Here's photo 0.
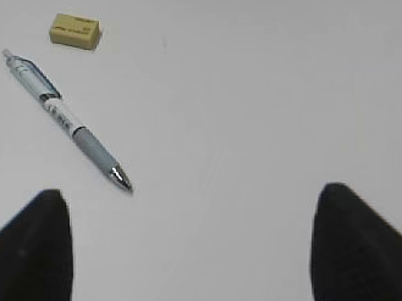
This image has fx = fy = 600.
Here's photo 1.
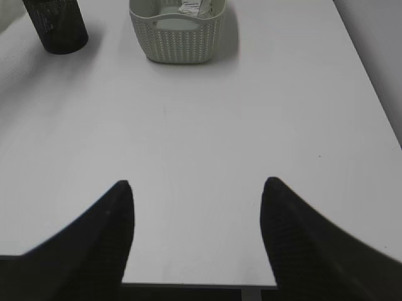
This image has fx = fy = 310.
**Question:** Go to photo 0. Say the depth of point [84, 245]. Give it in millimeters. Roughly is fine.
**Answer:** It's about 355 mm away.

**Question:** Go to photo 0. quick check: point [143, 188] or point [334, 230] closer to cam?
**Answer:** Point [334, 230] sits closer.

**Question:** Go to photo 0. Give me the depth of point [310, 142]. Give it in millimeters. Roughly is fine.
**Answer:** It's about 402 mm away.

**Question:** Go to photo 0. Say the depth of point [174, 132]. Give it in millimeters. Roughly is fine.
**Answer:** 401 mm from the camera.

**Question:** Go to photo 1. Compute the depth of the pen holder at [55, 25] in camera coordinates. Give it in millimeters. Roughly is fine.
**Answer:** The depth is 494 mm.

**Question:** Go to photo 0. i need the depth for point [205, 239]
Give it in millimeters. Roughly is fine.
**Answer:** Looks like 361 mm.

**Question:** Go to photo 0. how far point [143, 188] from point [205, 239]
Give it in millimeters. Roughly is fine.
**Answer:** My estimate is 51 mm.

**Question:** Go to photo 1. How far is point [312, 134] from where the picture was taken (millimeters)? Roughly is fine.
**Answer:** 419 mm or so.

